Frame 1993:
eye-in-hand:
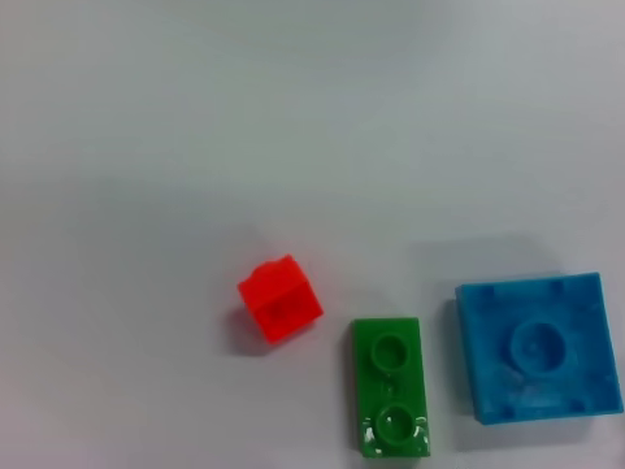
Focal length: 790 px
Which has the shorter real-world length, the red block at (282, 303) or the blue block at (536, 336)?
red block
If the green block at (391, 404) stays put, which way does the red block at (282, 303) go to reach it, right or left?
right
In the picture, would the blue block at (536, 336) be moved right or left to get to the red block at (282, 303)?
left
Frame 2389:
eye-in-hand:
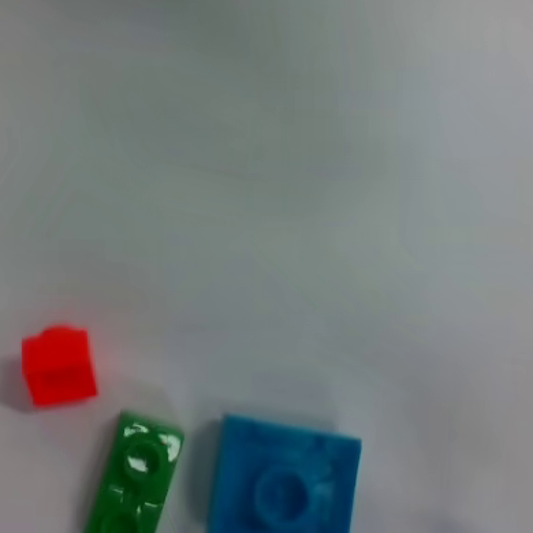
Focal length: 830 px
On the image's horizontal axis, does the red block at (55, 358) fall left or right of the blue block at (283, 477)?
left
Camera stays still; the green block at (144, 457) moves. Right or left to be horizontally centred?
right
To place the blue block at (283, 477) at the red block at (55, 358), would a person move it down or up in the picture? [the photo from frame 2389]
up
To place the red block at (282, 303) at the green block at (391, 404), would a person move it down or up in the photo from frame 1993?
down
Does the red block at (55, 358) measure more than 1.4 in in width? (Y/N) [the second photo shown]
N
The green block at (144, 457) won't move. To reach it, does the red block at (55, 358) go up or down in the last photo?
down
